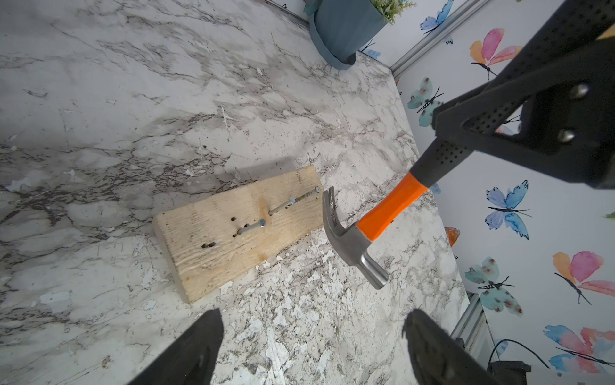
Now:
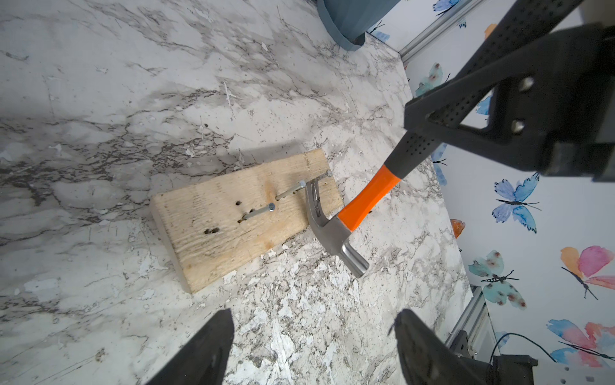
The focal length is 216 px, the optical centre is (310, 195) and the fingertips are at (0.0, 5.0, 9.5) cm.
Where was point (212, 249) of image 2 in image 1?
[209, 262]
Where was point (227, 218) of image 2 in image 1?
[223, 232]
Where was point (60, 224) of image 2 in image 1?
[72, 242]
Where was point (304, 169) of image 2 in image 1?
[296, 185]
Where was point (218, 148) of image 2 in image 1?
[216, 167]
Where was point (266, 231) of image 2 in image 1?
[259, 244]
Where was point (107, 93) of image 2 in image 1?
[115, 121]
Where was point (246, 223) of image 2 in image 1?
[240, 237]
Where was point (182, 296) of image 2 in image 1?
[181, 306]
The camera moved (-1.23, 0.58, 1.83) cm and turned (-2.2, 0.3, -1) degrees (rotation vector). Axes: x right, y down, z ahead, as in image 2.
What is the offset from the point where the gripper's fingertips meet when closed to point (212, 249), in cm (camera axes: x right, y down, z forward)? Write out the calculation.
Match in image 1: (209, 262)
Lens distortion: small
With the camera's turn undone = (209, 262) rotated by (2.2, -0.3, 1) degrees = (208, 251)
Disparity in x = 208 − 212 = -4 px, too small to triangulate
Estimated depth ≈ 18.5 cm
Right of the camera ≈ -8.4 cm
Down from the camera ≈ 4.3 cm
Offset = (right, down, depth) − fingertips = (-8.4, 4.3, 18.5) − (0.0, 5.0, 9.5) = (-8.4, -0.7, 9.0) cm
Between the fingers? no
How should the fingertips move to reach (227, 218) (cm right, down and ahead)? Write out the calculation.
Match in image 1: (223, 232)
Lens distortion: small
With the camera's turn undone = (223, 232) rotated by (2.2, -0.3, 1) degrees = (222, 222)
Disparity in x = 222 − 227 = -5 px, too small to triangulate
Estimated depth ≈ 19.8 cm
Right of the camera ≈ -7.6 cm
Down from the camera ≈ 1.9 cm
Offset = (right, down, depth) − fingertips = (-7.6, 1.9, 19.8) − (0.0, 5.0, 9.5) = (-7.6, -3.1, 10.3) cm
Between the fingers? no
